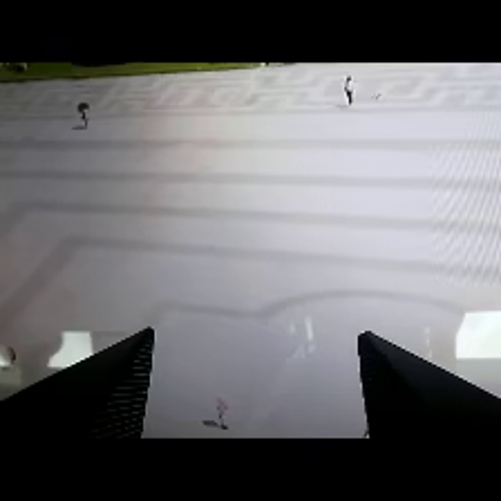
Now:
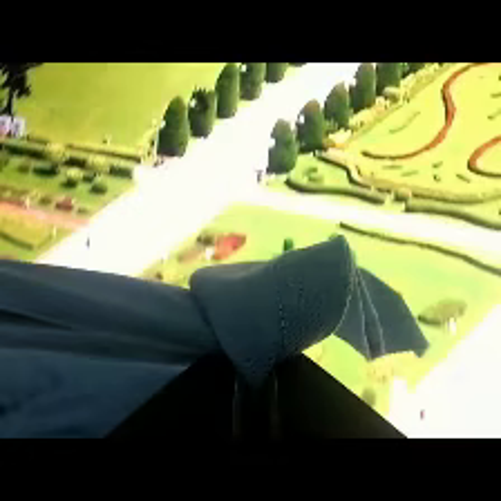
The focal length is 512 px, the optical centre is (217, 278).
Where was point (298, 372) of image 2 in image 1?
on the gripper
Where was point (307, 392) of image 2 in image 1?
on the gripper
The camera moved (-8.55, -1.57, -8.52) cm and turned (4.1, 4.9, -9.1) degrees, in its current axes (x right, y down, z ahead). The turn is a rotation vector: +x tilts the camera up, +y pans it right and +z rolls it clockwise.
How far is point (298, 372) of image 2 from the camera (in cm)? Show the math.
Match in image 1: it moves with the camera, so can't triangulate
Estimated depth ≈ 13.7 cm
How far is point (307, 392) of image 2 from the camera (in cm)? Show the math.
Match in image 1: it moves with the camera, so can't triangulate
Estimated depth ≈ 12.4 cm
